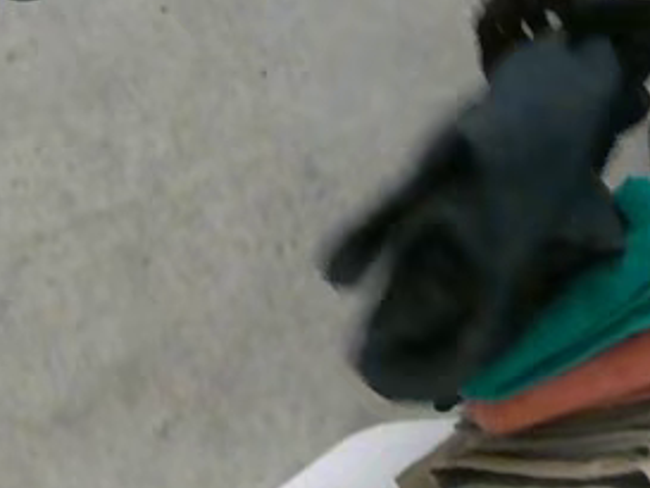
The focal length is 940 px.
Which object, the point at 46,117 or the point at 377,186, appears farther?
the point at 377,186

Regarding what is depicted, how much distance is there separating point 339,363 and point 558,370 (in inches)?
17.76

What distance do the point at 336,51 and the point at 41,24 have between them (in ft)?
1.263

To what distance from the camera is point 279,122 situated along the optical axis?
985 mm

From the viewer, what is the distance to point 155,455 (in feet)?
2.604

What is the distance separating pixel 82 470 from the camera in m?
0.738

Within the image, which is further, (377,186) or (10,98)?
(377,186)

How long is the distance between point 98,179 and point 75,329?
0.437ft

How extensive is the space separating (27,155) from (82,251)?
8.9cm

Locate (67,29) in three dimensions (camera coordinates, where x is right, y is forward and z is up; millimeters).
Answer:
(-221, 805, 184)

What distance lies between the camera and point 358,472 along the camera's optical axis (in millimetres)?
853

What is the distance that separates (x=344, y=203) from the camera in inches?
40.87

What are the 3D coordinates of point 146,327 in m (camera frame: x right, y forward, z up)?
(-0.155, 0.810, -0.073)

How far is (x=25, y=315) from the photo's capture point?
0.726 metres

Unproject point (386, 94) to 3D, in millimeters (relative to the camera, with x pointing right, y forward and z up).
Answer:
(74, 1132, 180)

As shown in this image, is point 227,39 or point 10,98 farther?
point 227,39

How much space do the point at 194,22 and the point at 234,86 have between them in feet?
0.243

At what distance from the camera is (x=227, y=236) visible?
901mm

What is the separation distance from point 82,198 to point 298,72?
328 millimetres

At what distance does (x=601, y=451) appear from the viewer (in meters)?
0.569

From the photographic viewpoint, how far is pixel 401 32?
118.1 centimetres
